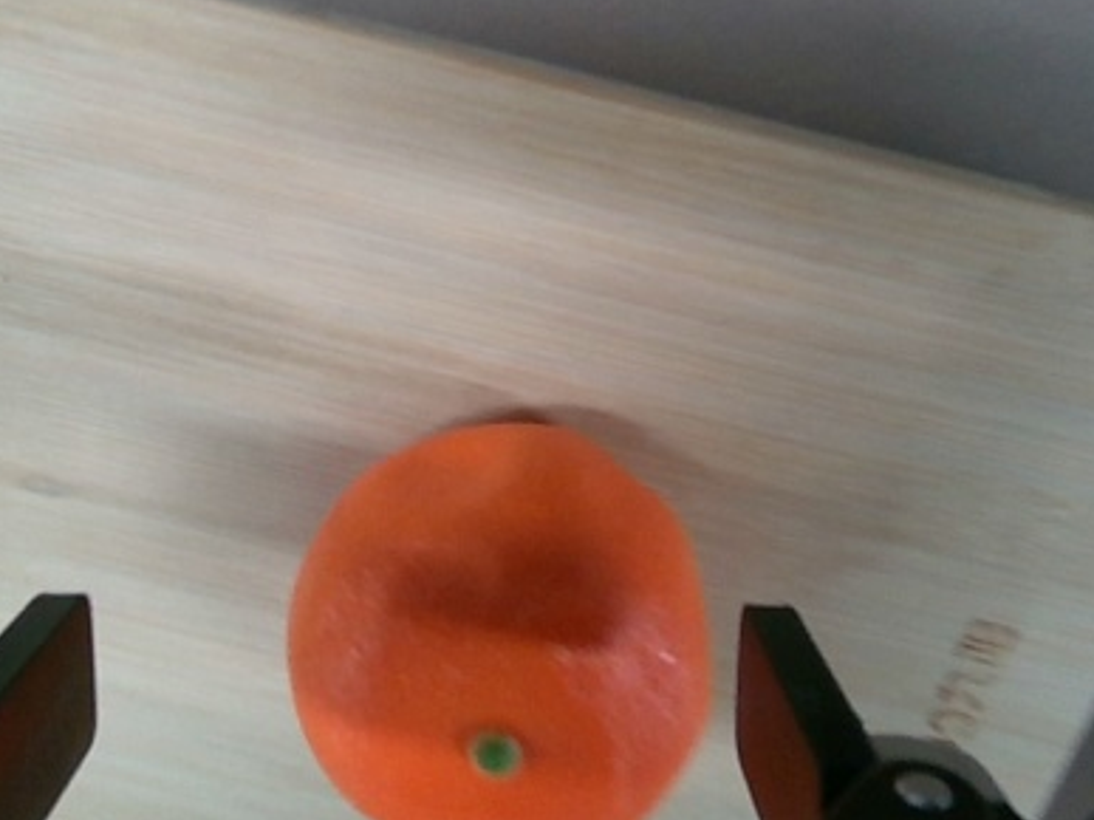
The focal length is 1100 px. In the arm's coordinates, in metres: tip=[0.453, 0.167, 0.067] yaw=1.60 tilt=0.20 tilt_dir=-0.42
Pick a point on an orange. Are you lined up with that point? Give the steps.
Orange: pixel (501, 643)
Where the gripper would land: (424, 634)
Offset right in the image ≈ 0.012 m
Offset up in the image ≈ 0.000 m
Image right, in the arm's axes = (cos(yaw), sin(yaw)) = (cos(1.60), sin(1.60)) = (-0.029, 1.000)
Image up, in the arm's axes = (-sin(yaw), cos(yaw)) = (-1.000, -0.029)
Move = offset right × image right + offset up × image up = 0.012 × (-0.029, 1.000) + 0.000 × (-1.000, -0.029) = (0.000, 0.012) m
New position = tip + move = (0.453, 0.167) + (0.000, 0.012) = (0.453, 0.179) m
Distance to move = √(0.000² + 0.012²) = 0.012 m
Lined up (within 0.02 m)? 0.012 < 0.02, so yes
